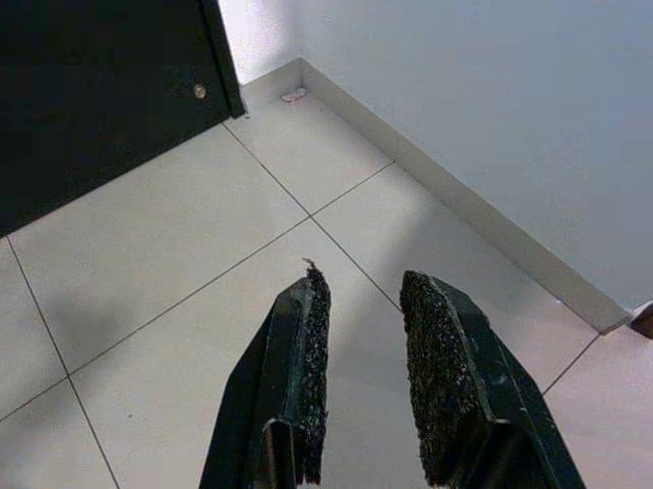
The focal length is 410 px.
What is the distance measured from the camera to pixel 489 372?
70mm

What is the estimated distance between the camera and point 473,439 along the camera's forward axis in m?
0.07

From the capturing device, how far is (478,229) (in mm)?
928

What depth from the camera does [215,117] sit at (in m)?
1.10

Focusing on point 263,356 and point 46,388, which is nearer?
point 263,356

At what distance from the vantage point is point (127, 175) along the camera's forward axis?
1040mm

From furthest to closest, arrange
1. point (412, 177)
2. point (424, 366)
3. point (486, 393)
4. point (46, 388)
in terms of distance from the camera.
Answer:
1. point (412, 177)
2. point (46, 388)
3. point (424, 366)
4. point (486, 393)

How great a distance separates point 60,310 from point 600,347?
1093 mm

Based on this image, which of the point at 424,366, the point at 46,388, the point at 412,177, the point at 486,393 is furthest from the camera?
the point at 412,177

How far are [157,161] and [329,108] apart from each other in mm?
484

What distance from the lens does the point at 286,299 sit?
0.306ft

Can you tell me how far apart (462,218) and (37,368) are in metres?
0.95

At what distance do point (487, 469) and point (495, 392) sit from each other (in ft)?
0.04

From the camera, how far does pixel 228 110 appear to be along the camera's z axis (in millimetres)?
1110

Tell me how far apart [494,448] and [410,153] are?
3.119 ft

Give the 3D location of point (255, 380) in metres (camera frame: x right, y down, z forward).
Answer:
(-0.013, 0.026, 0.073)

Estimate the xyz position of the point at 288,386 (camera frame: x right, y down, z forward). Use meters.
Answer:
(-0.007, 0.027, 0.070)

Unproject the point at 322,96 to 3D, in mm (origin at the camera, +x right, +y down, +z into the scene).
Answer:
(-22, -379, 1143)

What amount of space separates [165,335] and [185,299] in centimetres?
8.3

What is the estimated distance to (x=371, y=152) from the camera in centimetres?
106.5

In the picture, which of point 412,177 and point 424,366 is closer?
point 424,366

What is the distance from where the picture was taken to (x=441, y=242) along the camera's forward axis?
913 millimetres

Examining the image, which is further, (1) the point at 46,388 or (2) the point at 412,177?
(2) the point at 412,177
